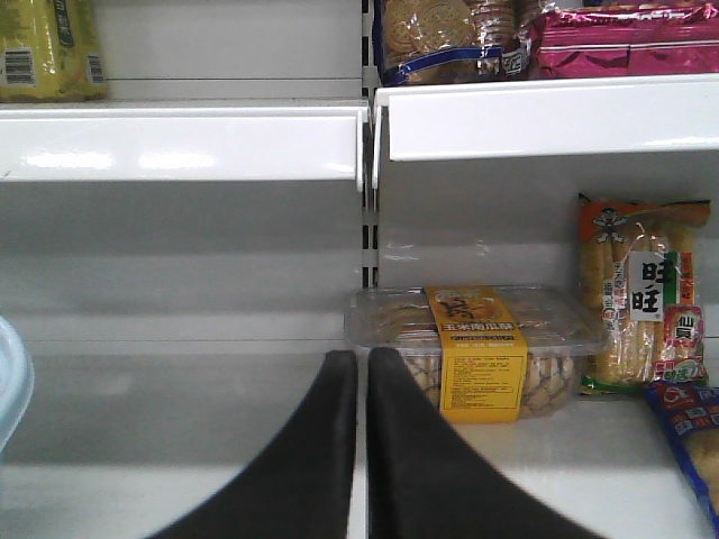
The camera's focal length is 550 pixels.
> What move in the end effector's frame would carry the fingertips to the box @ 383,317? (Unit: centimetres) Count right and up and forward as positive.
[+2.9, -18.4, +38.4]
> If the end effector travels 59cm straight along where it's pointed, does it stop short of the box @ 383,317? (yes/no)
no
